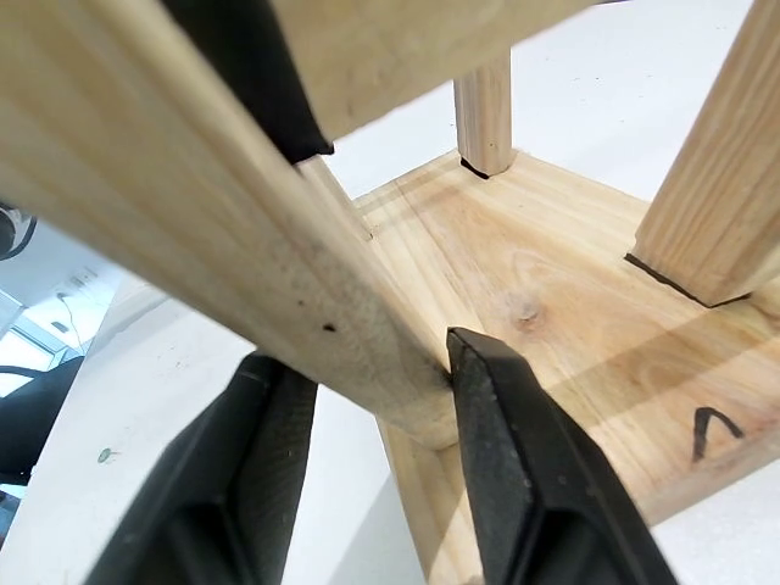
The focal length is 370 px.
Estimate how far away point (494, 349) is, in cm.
7.6
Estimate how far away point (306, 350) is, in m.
0.066
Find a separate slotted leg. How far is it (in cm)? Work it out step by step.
Position in the image: (483, 90)
Edge pixels: (456, 116), (511, 114)
Size in the image = √((511 - 456)² + (116 - 114)²) = 55 px
Physical size ≈ 3.4 cm
Distance from the camera = focal length · physical size / size in the image = 370 · 3.4 / 55 = 22.9 cm
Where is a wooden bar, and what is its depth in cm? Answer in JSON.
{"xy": [128, 146], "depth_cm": 4.3}
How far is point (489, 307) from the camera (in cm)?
15.7
